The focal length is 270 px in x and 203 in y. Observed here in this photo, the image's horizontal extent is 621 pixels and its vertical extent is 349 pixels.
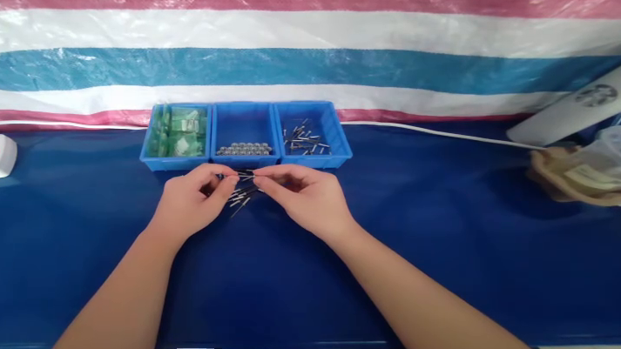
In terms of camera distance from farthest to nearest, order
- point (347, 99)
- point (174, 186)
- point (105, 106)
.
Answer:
point (347, 99) > point (105, 106) > point (174, 186)

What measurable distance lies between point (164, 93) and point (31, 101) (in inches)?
8.14

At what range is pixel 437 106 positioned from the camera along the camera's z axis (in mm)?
520

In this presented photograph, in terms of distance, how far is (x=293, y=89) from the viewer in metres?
0.434

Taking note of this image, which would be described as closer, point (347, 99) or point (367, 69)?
point (367, 69)

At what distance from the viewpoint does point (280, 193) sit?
315 mm

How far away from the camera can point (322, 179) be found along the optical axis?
1.049ft

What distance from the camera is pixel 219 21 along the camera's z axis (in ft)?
0.981

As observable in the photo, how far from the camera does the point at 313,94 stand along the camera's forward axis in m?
0.457

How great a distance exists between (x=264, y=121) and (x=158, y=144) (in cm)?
18.3

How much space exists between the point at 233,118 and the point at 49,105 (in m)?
0.295

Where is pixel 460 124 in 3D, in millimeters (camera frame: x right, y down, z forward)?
(251, -119, 582)

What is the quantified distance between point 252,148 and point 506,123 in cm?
44.6

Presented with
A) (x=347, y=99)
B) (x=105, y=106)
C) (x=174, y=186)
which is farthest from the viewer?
(x=347, y=99)

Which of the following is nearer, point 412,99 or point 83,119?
point 83,119

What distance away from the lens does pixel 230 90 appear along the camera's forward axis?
40.6cm

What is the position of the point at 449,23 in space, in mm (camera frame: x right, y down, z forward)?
(155, -236, 373)

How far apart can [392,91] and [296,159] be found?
22.3 centimetres

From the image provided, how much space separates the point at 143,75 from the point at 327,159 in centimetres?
31.1

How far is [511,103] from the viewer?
0.545 metres

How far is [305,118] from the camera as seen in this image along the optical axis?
1.596 feet

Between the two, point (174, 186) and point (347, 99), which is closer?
point (174, 186)

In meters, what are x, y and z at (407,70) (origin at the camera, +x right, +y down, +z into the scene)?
(0.130, -0.197, 0.438)
